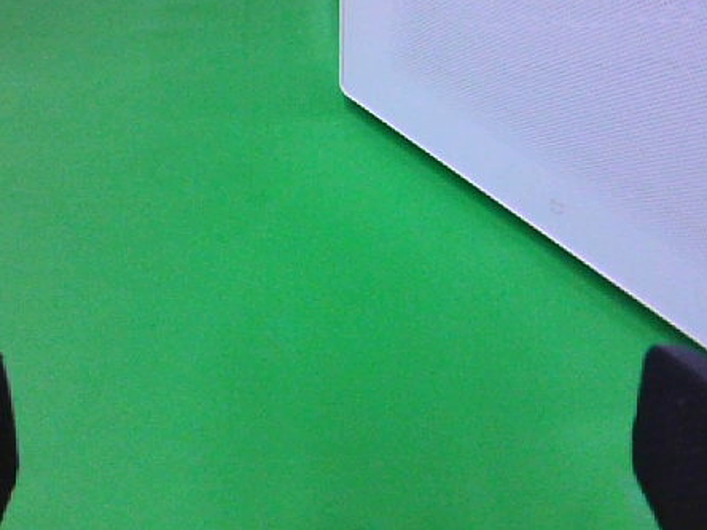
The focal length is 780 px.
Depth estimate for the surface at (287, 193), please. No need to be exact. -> Approximately 19 in.
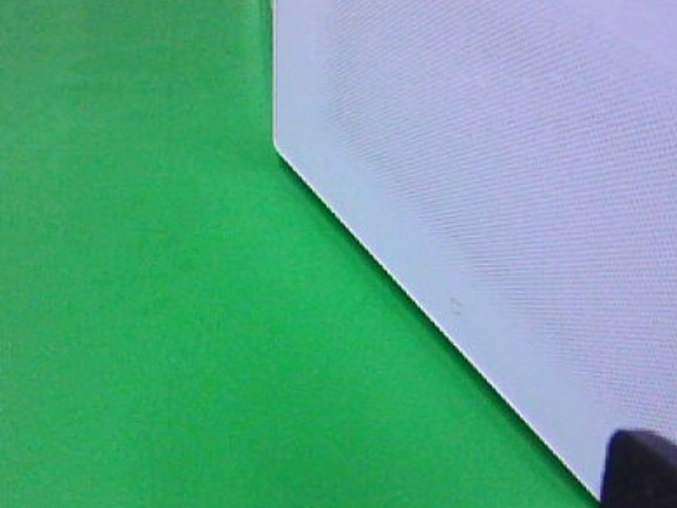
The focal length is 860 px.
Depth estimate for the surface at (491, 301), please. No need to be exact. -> Approximately 16 in.
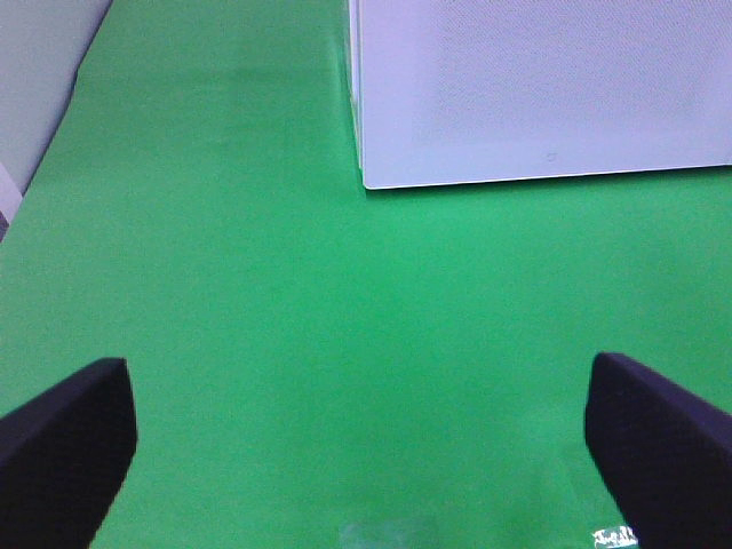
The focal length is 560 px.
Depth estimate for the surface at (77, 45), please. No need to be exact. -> Approximately 28 in.
